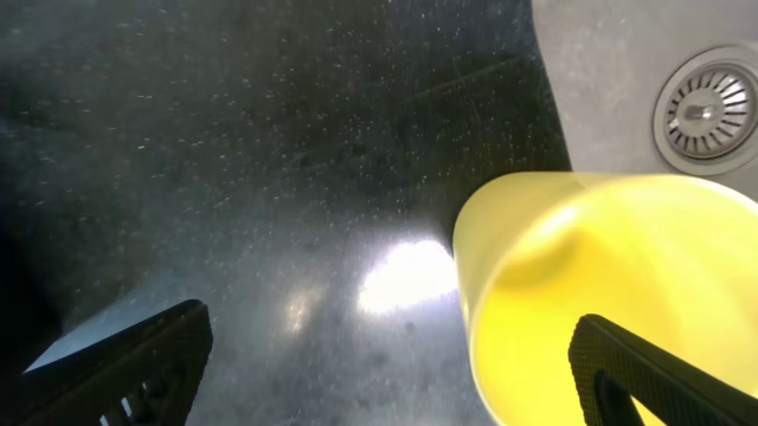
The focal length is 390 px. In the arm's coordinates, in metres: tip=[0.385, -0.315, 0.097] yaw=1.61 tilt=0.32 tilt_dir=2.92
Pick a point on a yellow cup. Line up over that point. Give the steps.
Yellow cup: at (593, 284)
Where the gripper would land: (368, 267)
Error right in the picture ≈ 0.084 m
Error up in the picture ≈ 0.002 m
Picture right, in the arm's axes = (cos(yaw), sin(yaw)) = (cos(1.61), sin(1.61)) = (-0.039, 0.999)
Picture up, in the arm's axes = (-sin(yaw), cos(yaw)) = (-0.999, -0.039)
Move = error right × picture right + error up × picture up = 0.084 × (-0.039, 0.999) + 0.002 × (-0.999, -0.039) = (-0.005, 0.084) m
Target = tip + move = (0.385, -0.315) + (-0.005, 0.084) = (0.380, -0.231) m
Distance to move = √((-0.005)² + 0.084²) = 0.084 m
Lined up to begin with (within 0.02 m)? 0.084 ≥ 0.02, so no
